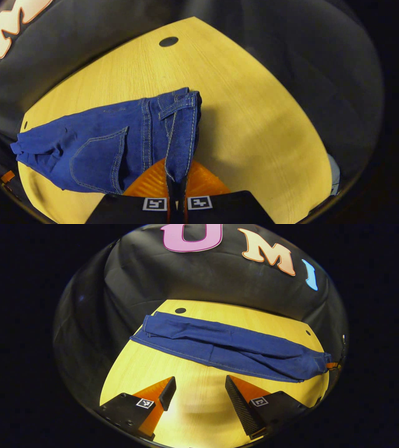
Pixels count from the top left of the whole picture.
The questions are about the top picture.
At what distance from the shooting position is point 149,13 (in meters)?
0.33

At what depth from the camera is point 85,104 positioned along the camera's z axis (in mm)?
266

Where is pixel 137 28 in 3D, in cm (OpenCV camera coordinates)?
(-20.2, -32.2, 36.0)

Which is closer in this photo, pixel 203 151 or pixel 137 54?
pixel 203 151

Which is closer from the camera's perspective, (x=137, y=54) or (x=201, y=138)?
(x=201, y=138)

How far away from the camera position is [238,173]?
163mm

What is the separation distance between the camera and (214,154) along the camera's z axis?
0.594 feet

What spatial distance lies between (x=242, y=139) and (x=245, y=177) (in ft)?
0.20

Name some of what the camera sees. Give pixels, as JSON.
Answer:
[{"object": "waist", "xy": [183, 134]}]

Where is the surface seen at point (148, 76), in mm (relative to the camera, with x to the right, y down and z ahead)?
(-111, -89, 281)

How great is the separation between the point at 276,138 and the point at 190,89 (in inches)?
6.68

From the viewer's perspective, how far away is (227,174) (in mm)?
164

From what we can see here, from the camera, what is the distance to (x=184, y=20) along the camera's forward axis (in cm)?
41.0

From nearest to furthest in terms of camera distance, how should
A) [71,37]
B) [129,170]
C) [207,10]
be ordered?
[129,170]
[71,37]
[207,10]

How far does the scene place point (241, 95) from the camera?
0.22 meters

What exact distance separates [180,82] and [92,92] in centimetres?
24.4

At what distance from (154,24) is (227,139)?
0.47 metres

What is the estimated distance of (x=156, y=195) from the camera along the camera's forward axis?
7.6 cm
